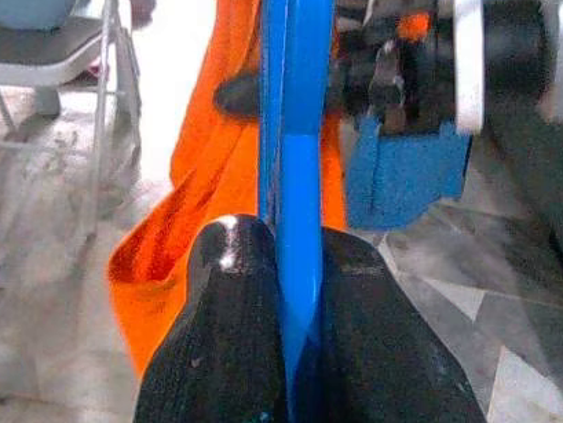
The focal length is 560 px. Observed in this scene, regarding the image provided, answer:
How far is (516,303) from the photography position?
1276 millimetres

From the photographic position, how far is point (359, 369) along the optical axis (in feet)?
0.203

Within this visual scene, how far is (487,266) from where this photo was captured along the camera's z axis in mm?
1369

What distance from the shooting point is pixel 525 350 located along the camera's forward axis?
116.8 cm

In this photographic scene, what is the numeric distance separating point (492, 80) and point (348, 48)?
0.063 m

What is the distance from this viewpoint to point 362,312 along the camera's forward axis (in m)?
0.068

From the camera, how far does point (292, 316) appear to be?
0.071 meters

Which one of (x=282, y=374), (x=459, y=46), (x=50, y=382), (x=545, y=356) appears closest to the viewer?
(x=282, y=374)

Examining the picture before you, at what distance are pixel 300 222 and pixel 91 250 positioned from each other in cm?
125.9

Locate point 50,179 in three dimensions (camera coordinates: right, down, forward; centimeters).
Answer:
(-62.1, -8.6, 144.8)

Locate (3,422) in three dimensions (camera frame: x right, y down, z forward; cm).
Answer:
(-46.8, 35.4, 90.0)

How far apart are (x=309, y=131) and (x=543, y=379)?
1201 mm

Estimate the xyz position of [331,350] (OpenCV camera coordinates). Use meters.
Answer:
(0.006, 0.016, 0.065)

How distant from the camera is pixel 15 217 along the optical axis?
1.315 metres

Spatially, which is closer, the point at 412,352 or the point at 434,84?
the point at 412,352

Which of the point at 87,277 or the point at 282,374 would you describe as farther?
the point at 87,277

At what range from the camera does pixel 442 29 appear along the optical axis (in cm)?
23.9

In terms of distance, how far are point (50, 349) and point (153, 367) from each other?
1073mm

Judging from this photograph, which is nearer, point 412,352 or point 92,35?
point 412,352

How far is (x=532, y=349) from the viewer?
1.173 m

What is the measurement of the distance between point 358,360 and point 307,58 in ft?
0.130

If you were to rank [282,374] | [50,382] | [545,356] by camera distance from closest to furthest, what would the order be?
[282,374] → [50,382] → [545,356]

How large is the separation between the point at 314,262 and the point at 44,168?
1564 millimetres
